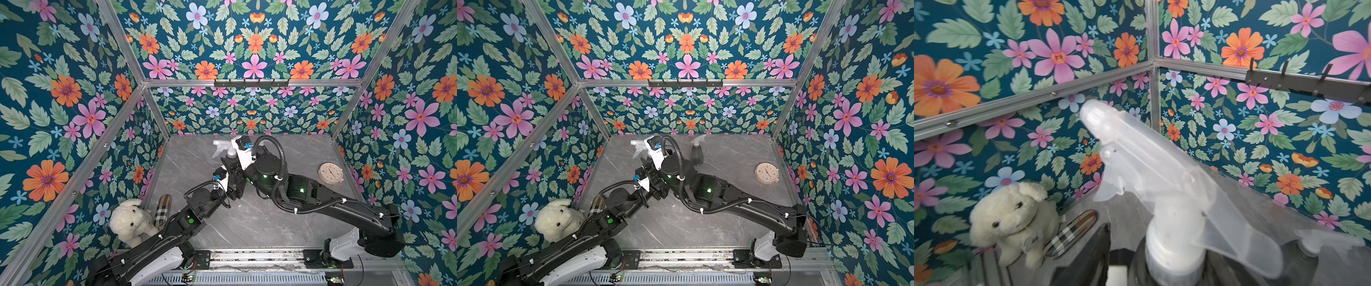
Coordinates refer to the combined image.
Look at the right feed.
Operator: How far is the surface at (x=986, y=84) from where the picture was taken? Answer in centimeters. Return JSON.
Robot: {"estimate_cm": 38.7}
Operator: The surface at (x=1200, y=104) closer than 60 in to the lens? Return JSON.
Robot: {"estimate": true}
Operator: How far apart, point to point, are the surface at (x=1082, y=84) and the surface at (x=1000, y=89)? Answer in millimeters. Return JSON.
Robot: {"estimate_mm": 203}
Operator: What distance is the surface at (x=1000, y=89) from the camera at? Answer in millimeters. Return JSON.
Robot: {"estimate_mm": 406}
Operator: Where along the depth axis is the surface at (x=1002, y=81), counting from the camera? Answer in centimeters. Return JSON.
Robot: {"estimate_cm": 40.4}
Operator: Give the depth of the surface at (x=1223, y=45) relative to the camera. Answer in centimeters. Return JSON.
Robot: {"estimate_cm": 49.2}
